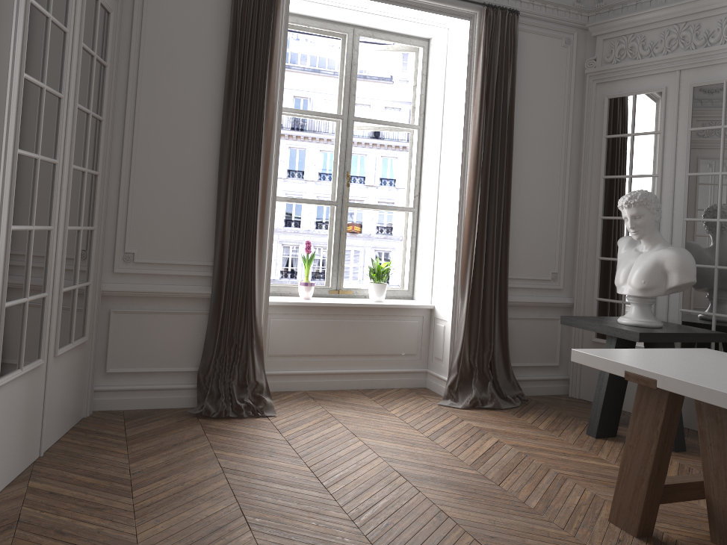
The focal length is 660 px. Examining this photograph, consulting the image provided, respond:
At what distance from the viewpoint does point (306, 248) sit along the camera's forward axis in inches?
209

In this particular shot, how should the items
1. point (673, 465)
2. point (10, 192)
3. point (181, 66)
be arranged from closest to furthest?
point (10, 192) < point (673, 465) < point (181, 66)

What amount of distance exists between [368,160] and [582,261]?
379cm

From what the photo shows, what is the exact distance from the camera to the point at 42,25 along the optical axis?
116 inches

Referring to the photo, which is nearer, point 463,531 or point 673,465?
point 463,531

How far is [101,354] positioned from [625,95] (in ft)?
14.3

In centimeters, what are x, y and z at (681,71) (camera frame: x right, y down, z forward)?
(239, -151, 486)

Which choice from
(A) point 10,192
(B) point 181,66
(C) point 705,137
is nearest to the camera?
(A) point 10,192

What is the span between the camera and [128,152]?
429 cm

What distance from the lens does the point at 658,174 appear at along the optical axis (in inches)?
197

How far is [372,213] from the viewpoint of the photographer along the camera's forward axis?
28.3 ft

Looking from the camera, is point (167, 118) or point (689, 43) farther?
point (689, 43)

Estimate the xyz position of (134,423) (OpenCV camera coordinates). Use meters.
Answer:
(-1.40, 0.92, 4.12)

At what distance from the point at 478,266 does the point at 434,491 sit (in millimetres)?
2188

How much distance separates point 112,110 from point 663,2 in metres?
4.17

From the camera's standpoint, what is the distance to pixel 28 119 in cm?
290

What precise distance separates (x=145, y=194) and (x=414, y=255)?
2439mm

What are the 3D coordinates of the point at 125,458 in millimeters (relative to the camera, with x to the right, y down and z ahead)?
(-1239, 960, 3533)

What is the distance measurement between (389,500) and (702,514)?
4.99 ft

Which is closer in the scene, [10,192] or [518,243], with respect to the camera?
[10,192]

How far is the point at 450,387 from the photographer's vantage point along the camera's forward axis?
16.8ft

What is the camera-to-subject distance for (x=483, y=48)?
5.09m

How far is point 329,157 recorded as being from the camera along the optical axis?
8467 millimetres
